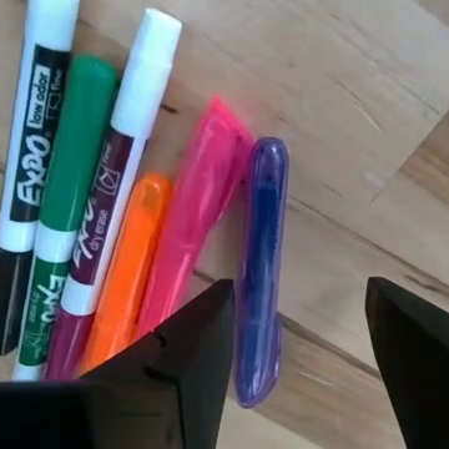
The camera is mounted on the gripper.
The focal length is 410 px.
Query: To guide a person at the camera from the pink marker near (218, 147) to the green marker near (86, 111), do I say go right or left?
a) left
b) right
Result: a
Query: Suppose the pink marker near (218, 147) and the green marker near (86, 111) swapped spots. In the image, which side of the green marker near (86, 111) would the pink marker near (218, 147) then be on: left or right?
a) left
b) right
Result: a
